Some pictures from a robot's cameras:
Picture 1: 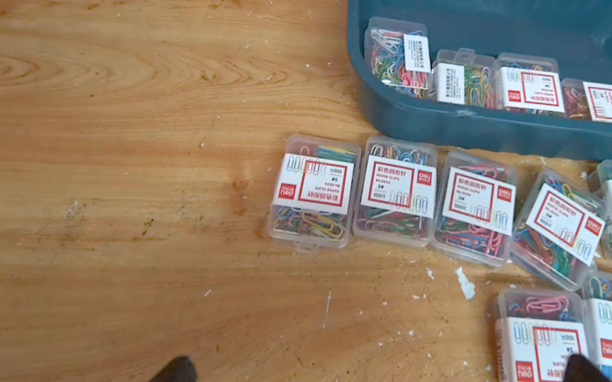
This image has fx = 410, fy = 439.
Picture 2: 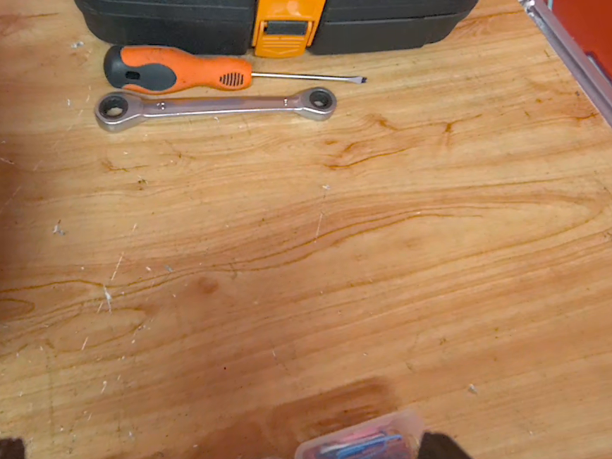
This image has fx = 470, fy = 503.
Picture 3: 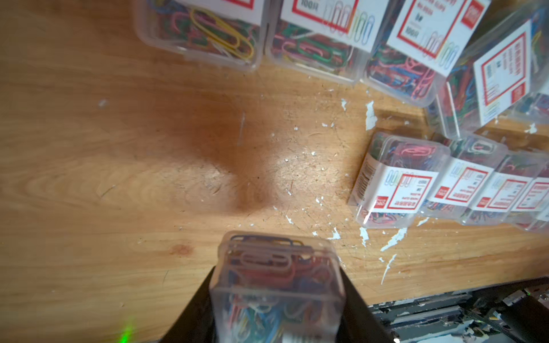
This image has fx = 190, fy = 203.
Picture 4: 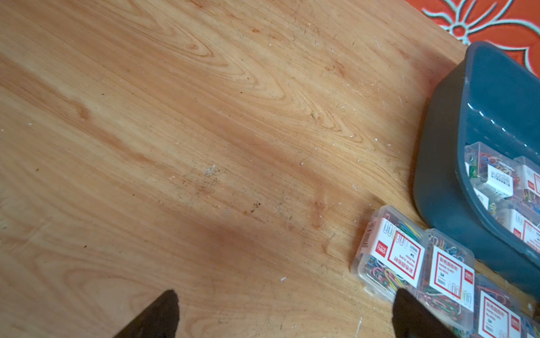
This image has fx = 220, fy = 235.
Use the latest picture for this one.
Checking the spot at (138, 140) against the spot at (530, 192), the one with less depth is the spot at (138, 140).
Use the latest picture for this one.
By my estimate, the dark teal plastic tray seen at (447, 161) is 0.19 meters from the camera.
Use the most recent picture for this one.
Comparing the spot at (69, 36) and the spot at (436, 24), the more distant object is the spot at (436, 24).
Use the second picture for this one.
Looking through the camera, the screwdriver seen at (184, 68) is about 0.25 meters away.
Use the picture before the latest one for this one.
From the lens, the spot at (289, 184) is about 0.15 meters away.
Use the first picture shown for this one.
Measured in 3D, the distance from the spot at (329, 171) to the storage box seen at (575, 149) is 0.17 meters.
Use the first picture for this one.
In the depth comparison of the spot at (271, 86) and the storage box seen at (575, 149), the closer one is the storage box seen at (575, 149).
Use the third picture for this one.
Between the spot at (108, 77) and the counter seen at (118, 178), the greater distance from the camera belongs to the counter seen at (118, 178).
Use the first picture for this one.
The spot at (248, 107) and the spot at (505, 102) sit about 0.20 meters from each other.
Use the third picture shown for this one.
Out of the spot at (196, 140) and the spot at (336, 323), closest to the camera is the spot at (336, 323).
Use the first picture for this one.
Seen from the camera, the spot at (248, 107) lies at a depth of 0.32 meters.
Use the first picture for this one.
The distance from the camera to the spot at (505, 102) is 0.29 meters.
